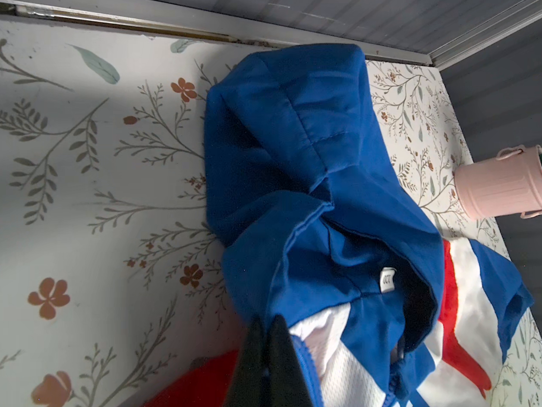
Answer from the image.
The blue fabric located at (304, 106): lateral and vertical shift needed to align the TCP?
1.0 in right, 1.3 in up

What advance is still needed to bring the fingertips level with the blue fabric located at (304, 106)?
~4.8 in

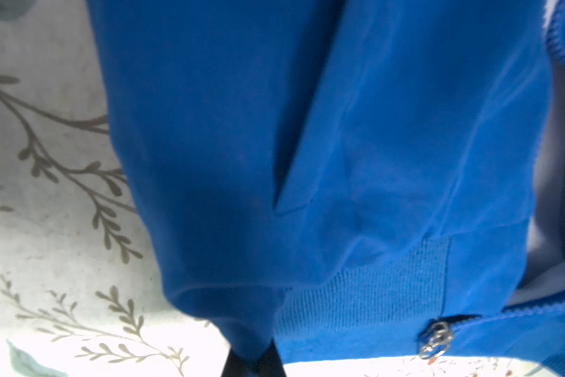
What advance is still needed to bring the fingertips level with the zipper teeth located at (501, 316)?
~1.6 in

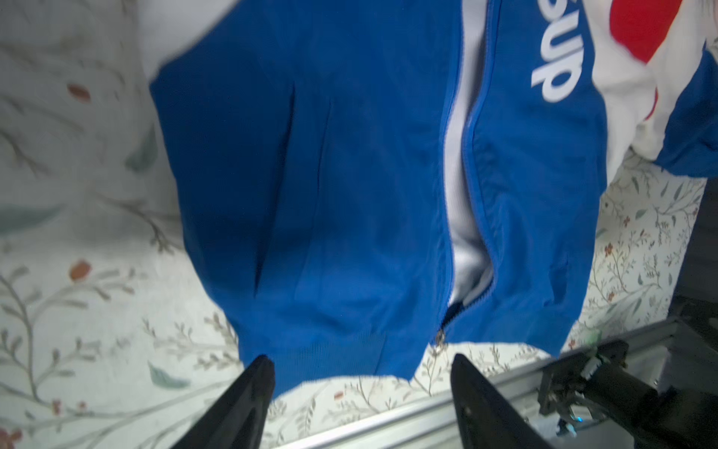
What advance is still needed to bring the fingertips level with the zipper teeth located at (487, 69)?
~5.8 in

